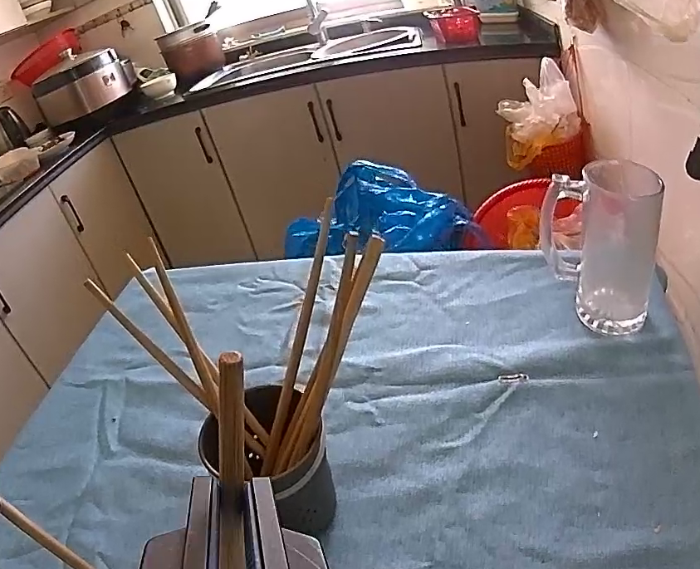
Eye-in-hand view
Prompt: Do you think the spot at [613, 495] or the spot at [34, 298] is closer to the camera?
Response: For the spot at [613, 495] versus the spot at [34, 298], closer to the camera is the spot at [613, 495].

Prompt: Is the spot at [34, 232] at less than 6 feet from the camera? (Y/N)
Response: Y

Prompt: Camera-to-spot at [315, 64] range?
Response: Judging by eye, the spot at [315, 64] is 4.6 feet from the camera.

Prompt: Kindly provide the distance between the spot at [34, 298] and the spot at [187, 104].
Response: The spot at [34, 298] and the spot at [187, 104] are 2.5 feet apart.

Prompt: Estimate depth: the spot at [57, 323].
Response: The range from the camera to the spot at [57, 323] is 4.1 feet.

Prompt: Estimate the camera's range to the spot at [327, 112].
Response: The scene depth at the spot at [327, 112] is 4.7 feet.

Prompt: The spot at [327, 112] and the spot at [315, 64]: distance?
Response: The real-world distance between the spot at [327, 112] and the spot at [315, 64] is approximately 0.5 feet.

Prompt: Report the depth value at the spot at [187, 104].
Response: From the viewpoint of this photo, the spot at [187, 104] is 4.8 feet away.

